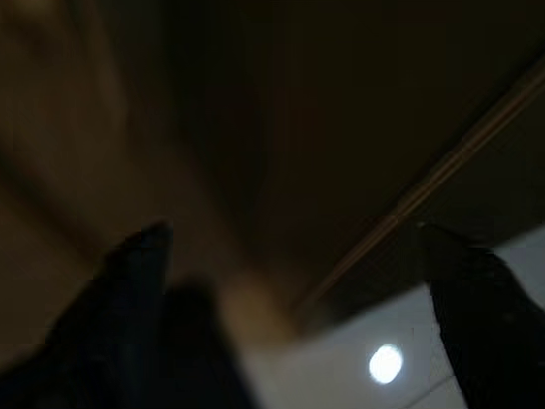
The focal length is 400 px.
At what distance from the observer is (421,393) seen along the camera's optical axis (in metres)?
0.72

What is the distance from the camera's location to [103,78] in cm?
76.1

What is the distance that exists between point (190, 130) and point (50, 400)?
0.72m

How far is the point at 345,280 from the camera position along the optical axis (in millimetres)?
454

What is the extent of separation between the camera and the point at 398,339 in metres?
0.76

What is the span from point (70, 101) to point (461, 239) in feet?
3.10

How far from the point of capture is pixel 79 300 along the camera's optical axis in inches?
2.90

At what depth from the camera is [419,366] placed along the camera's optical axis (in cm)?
73.7

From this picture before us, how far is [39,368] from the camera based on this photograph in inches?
2.68

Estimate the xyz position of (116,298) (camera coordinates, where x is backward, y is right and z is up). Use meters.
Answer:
(-0.073, -0.028, -0.017)

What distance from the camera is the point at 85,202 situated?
2.598ft

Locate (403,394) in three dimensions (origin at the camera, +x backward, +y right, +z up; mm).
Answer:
(-707, 231, -335)

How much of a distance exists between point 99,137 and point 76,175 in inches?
3.84

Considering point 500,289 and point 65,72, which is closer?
point 500,289

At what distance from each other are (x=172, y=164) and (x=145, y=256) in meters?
0.80

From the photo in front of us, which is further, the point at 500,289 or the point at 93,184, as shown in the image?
the point at 93,184

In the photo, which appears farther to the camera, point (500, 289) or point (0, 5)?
point (0, 5)

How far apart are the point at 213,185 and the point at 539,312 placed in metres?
0.72

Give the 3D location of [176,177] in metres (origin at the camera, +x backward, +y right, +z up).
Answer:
(-0.840, -0.201, 0.056)

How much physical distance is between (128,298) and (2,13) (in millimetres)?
1072

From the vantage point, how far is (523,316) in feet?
0.23
